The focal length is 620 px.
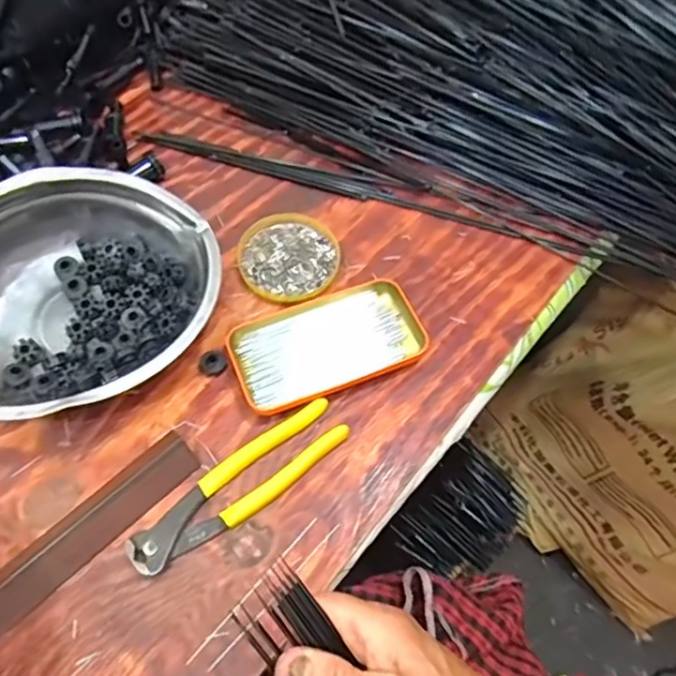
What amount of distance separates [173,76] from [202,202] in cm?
16.6

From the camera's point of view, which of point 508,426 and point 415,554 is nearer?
point 415,554

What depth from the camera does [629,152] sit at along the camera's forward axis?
57.5 centimetres

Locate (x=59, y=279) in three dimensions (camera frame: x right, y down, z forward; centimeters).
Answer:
(-22.3, -4.6, 49.4)

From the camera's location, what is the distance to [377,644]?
0.314 m

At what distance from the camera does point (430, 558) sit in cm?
104.0

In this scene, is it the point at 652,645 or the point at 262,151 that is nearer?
the point at 262,151

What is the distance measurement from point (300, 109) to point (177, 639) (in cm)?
46.8

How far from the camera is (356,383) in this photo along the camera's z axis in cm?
47.8

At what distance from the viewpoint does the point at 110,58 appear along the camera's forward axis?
629 millimetres

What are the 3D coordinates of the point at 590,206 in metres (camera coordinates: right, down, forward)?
(0.227, -0.118, 0.566)

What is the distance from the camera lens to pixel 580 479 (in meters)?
1.032

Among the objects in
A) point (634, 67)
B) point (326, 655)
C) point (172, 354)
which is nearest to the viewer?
point (326, 655)

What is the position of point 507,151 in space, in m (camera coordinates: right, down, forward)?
(0.157, -0.173, 0.581)

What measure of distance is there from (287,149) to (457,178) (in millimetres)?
162

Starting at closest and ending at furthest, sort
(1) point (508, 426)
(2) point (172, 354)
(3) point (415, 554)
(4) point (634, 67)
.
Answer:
(2) point (172, 354) < (4) point (634, 67) < (3) point (415, 554) < (1) point (508, 426)

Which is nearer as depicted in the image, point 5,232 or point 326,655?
point 326,655

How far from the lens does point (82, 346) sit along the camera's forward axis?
0.466 meters

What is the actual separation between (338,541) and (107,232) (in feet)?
1.001

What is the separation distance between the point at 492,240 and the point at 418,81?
0.169 metres

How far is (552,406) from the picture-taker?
3.349ft

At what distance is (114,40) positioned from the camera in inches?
24.46

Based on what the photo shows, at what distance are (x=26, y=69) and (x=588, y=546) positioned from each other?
3.534 ft
